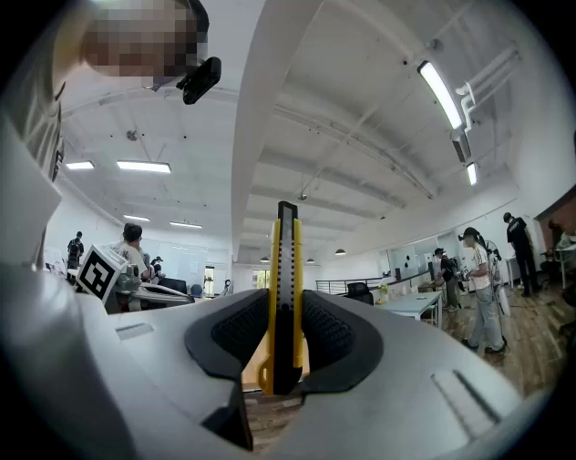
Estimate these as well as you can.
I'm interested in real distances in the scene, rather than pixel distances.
Operator: how far between the spot at (356, 280) and the spot at (227, 141)
Robot: Around 690 centimetres.
Operator: Is the spot at (204, 191) set back farther from the camera than the spot at (218, 287)?
Robot: No.
Operator: Who is nearer to the camera, the spot at (356, 280) or the spot at (392, 154)?
Robot: The spot at (392, 154).
Operator: Give the 3D distance separating the spot at (204, 191) and the spot at (190, 253).
Robot: Around 295 centimetres.
Operator: quick q: the spot at (227, 141) farther from cam than the spot at (411, 253)?
Robot: No.
Operator: Find the depth of the spot at (190, 253).
Robot: Around 513 centimetres.
